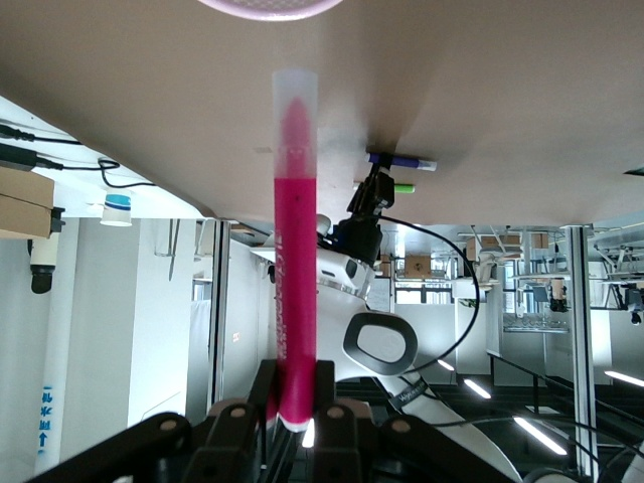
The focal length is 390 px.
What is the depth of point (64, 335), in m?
2.318
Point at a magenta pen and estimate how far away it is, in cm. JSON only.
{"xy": [295, 261], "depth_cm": 13.8}
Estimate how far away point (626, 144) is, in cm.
56.5
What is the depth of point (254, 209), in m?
1.072
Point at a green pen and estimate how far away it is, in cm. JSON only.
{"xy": [403, 188], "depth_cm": 80.0}
